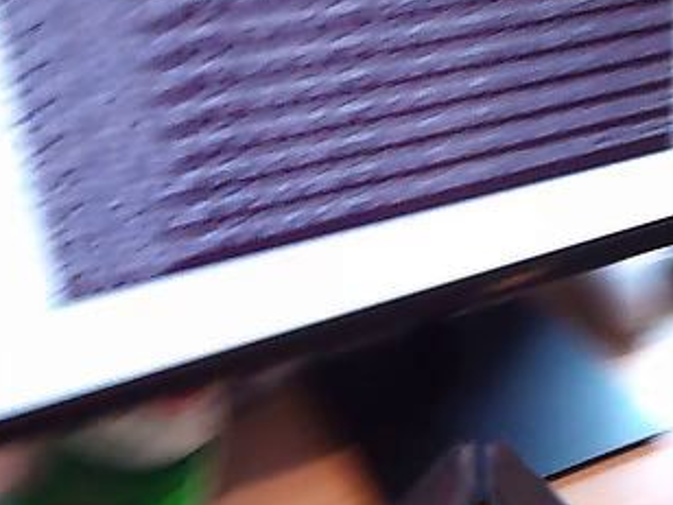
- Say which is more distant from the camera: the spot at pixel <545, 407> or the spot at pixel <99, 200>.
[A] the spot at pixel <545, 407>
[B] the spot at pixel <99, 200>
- [A] the spot at pixel <545, 407>
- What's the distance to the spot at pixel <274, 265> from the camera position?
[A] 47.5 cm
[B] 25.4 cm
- [A] 47.5 cm
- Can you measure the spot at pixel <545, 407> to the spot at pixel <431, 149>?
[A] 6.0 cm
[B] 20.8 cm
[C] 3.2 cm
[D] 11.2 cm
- [B] 20.8 cm
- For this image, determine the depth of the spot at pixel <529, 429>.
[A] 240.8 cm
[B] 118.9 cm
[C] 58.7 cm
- [C] 58.7 cm
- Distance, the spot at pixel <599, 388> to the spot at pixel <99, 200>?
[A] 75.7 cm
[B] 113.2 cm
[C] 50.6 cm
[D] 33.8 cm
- [D] 33.8 cm
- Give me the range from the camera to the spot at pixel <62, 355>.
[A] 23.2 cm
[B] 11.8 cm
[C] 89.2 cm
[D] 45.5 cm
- [D] 45.5 cm
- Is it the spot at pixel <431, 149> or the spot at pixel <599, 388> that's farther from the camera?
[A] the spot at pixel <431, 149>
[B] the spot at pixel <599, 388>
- [B] the spot at pixel <599, 388>
